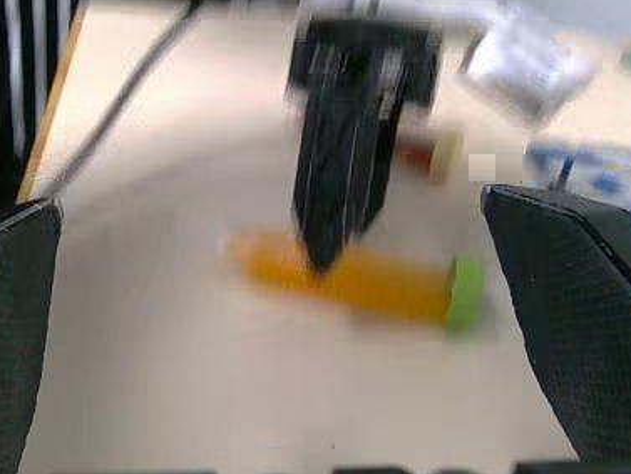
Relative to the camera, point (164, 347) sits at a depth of 10in.
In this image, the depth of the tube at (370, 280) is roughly 11in.
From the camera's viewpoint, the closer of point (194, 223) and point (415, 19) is point (415, 19).
